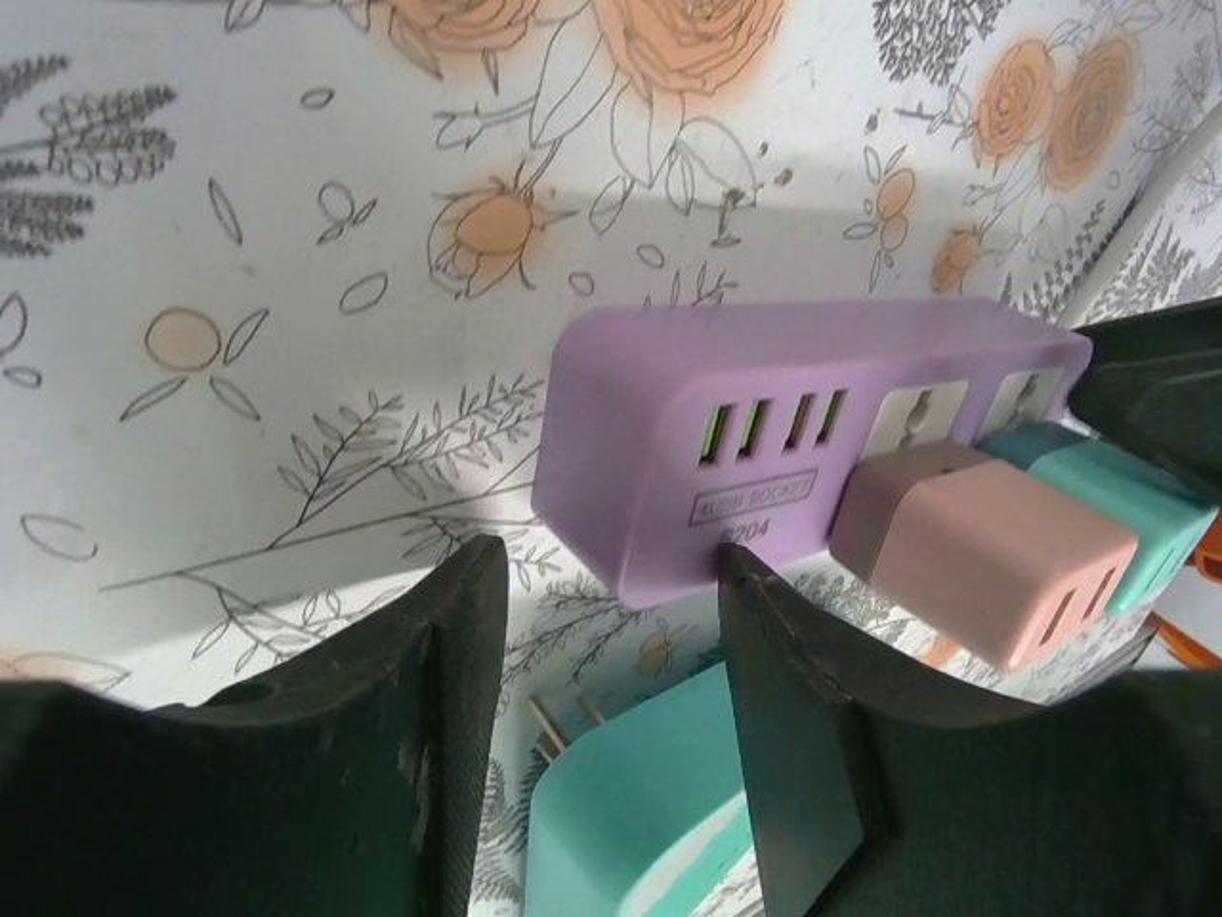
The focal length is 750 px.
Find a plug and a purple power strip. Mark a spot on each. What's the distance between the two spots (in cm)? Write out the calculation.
Plug: at (982, 549), depth ≈ 14.0 cm
Purple power strip: at (697, 428), depth ≈ 12.5 cm
Gap in the image plane ≈ 6.0 cm
Depth gap = 14.0 − 12.5 = 1.5 cm
Distance = √(gap in the image plane² + depth gap²) = √(6.0² + 1.5²) = 6.2 cm
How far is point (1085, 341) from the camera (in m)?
0.19
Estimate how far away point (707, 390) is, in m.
0.12
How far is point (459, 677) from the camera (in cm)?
10.5
